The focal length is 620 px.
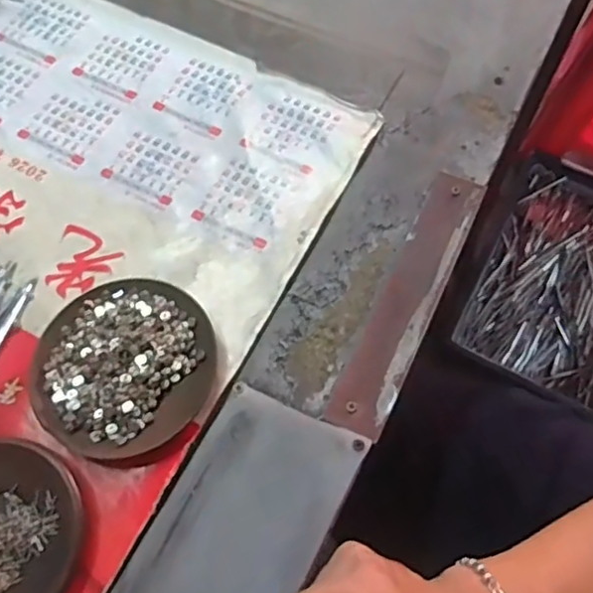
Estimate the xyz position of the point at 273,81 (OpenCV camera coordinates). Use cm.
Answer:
(-1.8, -17.7, 50.4)

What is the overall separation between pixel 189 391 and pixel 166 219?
0.443 ft

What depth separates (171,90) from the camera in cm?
50.9

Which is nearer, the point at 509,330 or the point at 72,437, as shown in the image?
the point at 72,437

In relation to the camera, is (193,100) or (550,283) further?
(550,283)

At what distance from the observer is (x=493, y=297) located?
3.569 feet

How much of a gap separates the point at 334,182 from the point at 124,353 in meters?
0.19

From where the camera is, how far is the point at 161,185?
18.60 inches

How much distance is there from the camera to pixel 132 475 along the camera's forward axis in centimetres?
38.5

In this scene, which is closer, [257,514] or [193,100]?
[257,514]

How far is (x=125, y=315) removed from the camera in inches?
16.32

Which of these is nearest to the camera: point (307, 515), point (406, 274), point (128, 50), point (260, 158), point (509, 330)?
point (307, 515)

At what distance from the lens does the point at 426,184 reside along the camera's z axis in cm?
45.8

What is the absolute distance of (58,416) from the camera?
395mm

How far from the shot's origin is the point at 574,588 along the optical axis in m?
0.34

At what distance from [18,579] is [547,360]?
897 mm

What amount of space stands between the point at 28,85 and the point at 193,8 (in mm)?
154

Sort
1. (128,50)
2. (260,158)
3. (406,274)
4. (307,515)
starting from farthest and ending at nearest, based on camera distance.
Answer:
(128,50) > (260,158) > (406,274) > (307,515)

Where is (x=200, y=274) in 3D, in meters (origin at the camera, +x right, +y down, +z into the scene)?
(-0.066, -0.016, 0.436)

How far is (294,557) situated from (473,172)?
0.968 feet

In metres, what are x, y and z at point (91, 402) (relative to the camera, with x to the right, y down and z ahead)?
(-0.125, 0.065, 0.392)

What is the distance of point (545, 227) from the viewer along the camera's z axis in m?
1.13
